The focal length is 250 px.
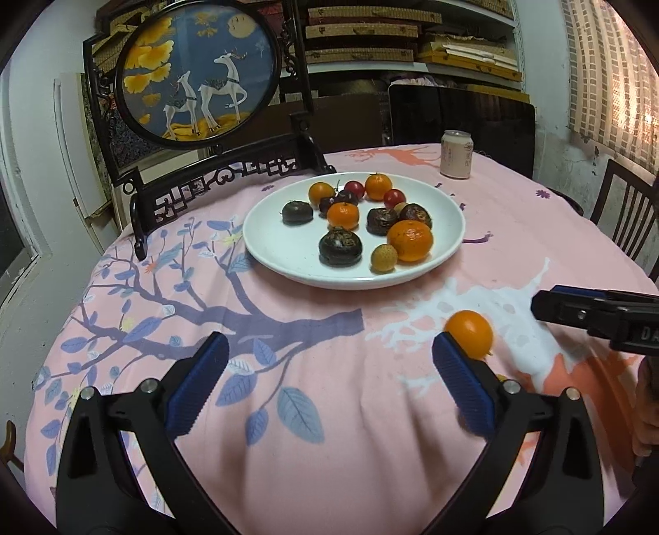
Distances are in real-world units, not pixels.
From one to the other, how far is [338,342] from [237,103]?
42.5 cm

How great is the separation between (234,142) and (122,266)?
3.007 ft

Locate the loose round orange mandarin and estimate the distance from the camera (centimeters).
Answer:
(470,332), 14.9 centimeters

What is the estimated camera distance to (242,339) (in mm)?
191

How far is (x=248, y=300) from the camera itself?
0.23 m

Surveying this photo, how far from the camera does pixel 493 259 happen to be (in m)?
0.24

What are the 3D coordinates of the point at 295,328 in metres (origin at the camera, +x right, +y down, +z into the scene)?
(-0.028, 0.055, 0.201)

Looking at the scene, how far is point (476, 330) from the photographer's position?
148mm

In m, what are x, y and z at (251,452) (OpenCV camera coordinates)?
(-0.049, 0.122, 0.121)

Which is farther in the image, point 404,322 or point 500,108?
point 500,108

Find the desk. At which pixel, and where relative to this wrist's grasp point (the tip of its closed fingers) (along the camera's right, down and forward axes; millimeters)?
(206, 312), offset (-118, 15, 88)

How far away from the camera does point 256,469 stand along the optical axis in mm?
112

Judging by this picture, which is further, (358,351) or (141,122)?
(141,122)

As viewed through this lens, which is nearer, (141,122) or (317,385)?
(317,385)

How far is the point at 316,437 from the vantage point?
0.13m

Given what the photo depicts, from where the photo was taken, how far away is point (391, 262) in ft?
0.72

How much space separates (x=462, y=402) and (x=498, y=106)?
67.33 inches

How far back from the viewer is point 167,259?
307 mm

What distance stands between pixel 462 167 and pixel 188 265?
0.49 meters
